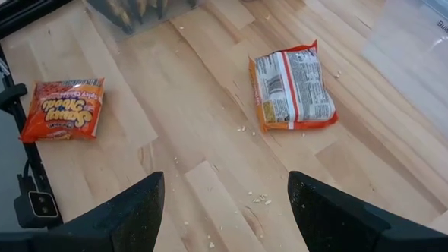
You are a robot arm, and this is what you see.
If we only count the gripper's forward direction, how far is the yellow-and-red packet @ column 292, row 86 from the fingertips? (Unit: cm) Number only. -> 28.2
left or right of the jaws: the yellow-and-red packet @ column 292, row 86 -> right
